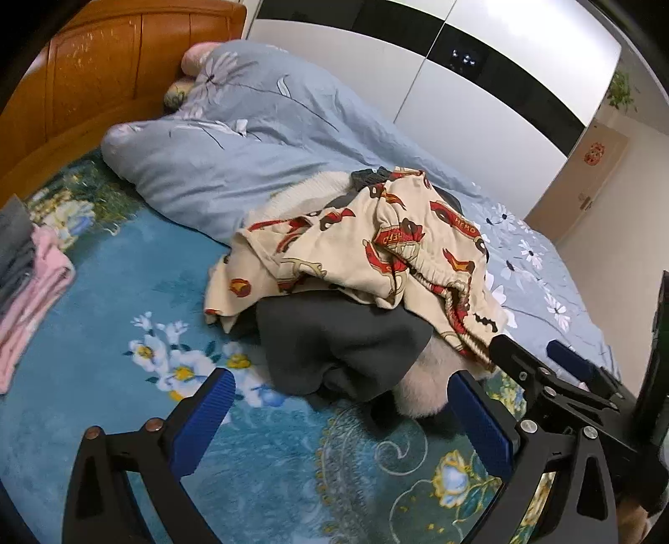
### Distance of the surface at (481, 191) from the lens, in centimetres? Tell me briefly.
Approximately 105.6 cm.

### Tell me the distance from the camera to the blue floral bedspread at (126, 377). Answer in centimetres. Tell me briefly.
I'd say 23.1 cm.

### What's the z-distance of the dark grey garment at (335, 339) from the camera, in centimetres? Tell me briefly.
24.4 cm, roughly.

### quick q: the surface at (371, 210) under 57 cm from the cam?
Yes.

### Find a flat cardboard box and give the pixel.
There isn't a flat cardboard box in this view.

